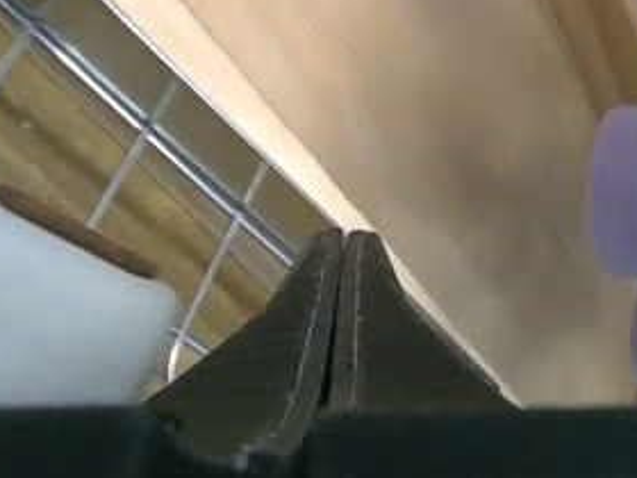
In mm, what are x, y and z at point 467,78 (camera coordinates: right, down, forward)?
(69, -74, 405)

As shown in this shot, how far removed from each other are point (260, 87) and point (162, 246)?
2.62 inches

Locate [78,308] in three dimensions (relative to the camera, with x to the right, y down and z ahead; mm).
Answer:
(-36, 10, 141)

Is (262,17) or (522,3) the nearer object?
(262,17)

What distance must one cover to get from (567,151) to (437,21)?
132 mm

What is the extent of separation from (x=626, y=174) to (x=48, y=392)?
0.190 metres

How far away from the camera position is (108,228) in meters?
0.273

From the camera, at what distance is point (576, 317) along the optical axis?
1.619ft

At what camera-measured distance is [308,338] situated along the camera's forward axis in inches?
3.91

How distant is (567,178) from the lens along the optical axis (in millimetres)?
479

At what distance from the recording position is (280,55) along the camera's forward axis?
1.043 feet

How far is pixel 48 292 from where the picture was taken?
140 mm

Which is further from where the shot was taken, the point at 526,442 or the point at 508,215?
the point at 508,215

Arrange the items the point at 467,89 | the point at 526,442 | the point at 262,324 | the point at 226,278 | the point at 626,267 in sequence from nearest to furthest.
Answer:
the point at 526,442, the point at 262,324, the point at 626,267, the point at 226,278, the point at 467,89

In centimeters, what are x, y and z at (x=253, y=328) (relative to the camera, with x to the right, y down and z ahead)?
(-0.7, 1.0, 10.2)

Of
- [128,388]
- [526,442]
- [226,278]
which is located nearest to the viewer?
[526,442]

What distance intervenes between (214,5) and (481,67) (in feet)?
0.535

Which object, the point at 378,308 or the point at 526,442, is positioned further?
the point at 378,308

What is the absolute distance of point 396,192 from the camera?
1.213 feet

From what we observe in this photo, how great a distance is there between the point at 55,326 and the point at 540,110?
36.2 centimetres

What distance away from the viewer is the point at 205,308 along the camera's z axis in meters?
0.301

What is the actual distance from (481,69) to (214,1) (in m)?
0.163

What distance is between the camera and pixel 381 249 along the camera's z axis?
13.5 centimetres
